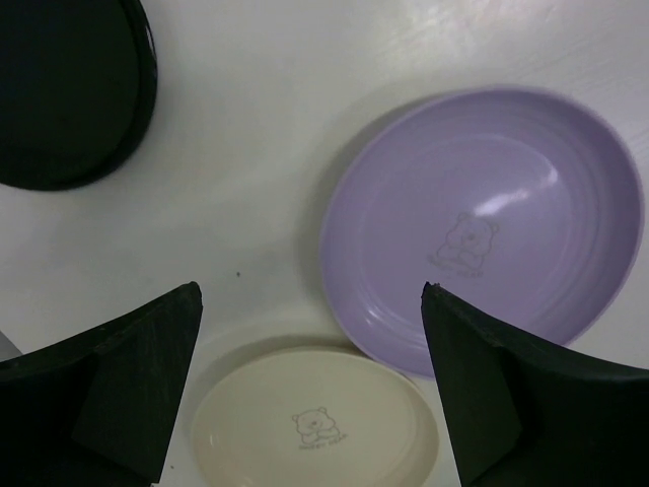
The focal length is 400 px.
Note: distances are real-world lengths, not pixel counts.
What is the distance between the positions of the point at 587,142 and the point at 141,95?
262 mm

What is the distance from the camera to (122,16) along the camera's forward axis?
20.3 centimetres

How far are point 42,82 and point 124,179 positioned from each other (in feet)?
0.21

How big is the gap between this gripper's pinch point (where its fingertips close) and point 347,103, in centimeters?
13.3

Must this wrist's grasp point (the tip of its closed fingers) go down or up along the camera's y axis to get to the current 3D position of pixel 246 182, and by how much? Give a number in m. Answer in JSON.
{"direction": "up", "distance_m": 0.058}

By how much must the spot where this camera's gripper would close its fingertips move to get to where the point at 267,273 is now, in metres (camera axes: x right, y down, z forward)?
(-0.036, 0.002, 0.129)

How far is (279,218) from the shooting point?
26.2 centimetres

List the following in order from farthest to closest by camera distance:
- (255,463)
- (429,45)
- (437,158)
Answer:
(255,463) → (437,158) → (429,45)

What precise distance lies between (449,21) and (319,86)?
7.9 centimetres

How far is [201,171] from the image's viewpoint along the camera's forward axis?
0.818 feet

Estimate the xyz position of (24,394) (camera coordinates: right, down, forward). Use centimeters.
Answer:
(-4.9, 2.4, 6.3)

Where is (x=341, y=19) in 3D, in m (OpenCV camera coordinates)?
(0.007, -0.123, 0.217)

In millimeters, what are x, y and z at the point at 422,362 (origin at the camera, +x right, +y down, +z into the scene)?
(70, 89, 297)

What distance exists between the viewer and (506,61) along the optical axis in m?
0.23

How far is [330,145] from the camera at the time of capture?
0.24 m

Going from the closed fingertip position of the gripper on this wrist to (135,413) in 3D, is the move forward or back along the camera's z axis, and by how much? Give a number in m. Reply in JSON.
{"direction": "back", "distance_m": 0.051}

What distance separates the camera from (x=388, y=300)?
0.29m

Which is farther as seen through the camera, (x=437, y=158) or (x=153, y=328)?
(x=437, y=158)

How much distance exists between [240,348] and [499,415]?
0.25 m

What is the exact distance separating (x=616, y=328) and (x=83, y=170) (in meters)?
0.38

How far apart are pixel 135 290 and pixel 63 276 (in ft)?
0.17

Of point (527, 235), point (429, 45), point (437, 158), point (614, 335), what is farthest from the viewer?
point (614, 335)

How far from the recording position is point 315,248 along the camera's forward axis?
0.888 ft

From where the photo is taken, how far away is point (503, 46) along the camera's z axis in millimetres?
222

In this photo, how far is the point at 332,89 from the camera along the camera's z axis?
0.758ft

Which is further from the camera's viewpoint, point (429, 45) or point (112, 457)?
point (429, 45)
